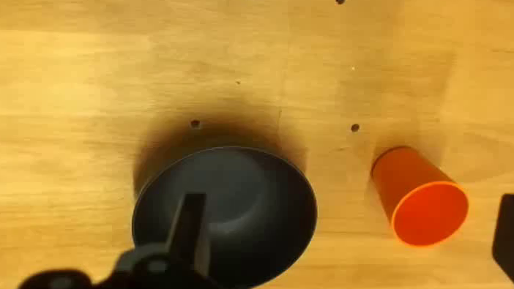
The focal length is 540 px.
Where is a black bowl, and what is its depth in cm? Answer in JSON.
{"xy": [261, 210], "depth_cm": 57.3}
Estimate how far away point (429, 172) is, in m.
0.518
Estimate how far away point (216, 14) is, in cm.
46.4
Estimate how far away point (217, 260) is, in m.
0.583
